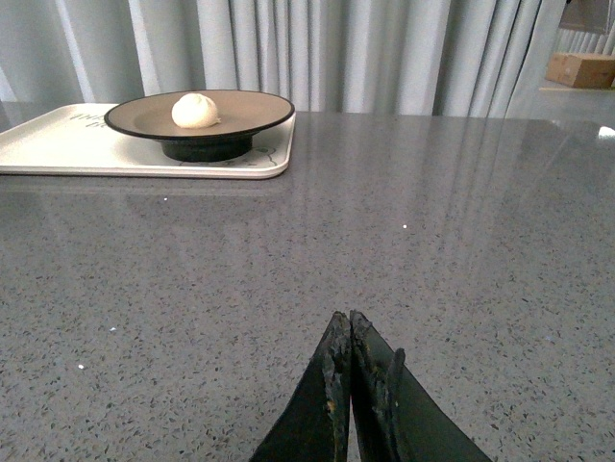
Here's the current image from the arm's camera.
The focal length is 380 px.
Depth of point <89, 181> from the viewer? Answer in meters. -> 0.413 m
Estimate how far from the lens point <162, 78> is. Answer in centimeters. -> 65.7 cm
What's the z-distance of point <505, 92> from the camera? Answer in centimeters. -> 63.1 cm
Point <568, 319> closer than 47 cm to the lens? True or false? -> true
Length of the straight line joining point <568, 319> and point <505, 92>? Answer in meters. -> 0.511 m
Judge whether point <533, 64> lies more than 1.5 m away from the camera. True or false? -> false
